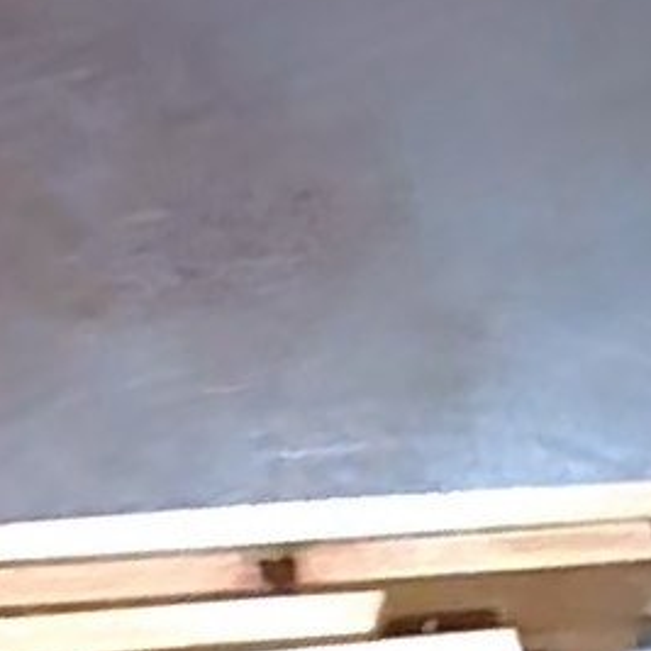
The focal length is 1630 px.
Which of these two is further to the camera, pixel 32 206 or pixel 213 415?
pixel 32 206

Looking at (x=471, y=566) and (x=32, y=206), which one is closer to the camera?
(x=471, y=566)

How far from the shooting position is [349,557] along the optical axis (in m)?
0.51

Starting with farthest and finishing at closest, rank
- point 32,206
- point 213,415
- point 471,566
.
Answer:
point 32,206, point 213,415, point 471,566

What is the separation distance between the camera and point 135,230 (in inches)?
26.67

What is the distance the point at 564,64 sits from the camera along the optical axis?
2.398ft

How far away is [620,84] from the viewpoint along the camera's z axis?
2.368ft

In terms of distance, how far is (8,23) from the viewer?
2.504 feet

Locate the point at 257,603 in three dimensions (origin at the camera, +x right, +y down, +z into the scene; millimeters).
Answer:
(-21, 86, 500)

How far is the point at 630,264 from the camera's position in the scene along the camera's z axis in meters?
0.66

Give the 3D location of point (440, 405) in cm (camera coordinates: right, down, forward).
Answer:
(4.3, 3.1, 62.2)

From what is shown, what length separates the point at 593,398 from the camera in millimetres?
624

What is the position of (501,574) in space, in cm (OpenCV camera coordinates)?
(5.5, 7.8, 51.2)

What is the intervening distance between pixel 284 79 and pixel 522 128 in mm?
109

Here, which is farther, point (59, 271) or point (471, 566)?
point (59, 271)

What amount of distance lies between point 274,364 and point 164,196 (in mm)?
104

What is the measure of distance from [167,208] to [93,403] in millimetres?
110

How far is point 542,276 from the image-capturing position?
65.8cm

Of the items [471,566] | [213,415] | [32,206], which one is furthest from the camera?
[32,206]

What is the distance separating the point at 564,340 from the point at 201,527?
0.19 m

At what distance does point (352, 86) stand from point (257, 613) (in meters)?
0.30

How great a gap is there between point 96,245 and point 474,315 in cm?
15.7

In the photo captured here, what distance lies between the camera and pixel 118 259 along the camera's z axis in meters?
0.67
